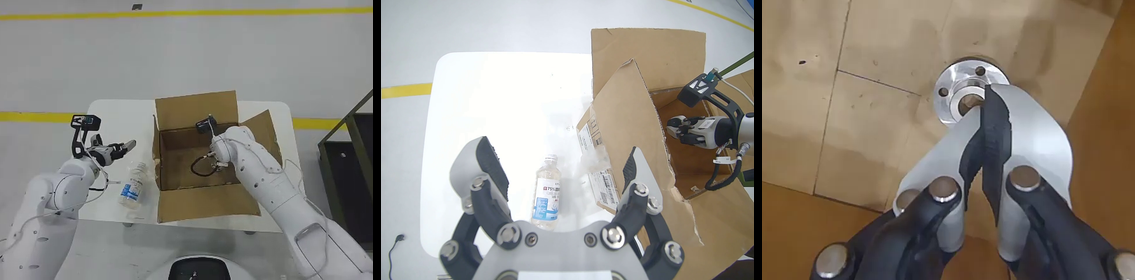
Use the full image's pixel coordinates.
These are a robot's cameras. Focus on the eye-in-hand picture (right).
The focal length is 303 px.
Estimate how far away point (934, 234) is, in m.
0.081
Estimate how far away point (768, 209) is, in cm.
21.7
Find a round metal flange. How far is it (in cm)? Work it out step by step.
Pixel: (958, 88)
Endpoints: (934, 108), (992, 64)
Apparent size = √((992 - 934)² + (108 - 64)²) = 73 px
True size ≈ 5.1 cm
Distance = focal length · true size / apparent size = 303 · 5.1 / 73 = 21.2 cm
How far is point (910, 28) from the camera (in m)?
0.203
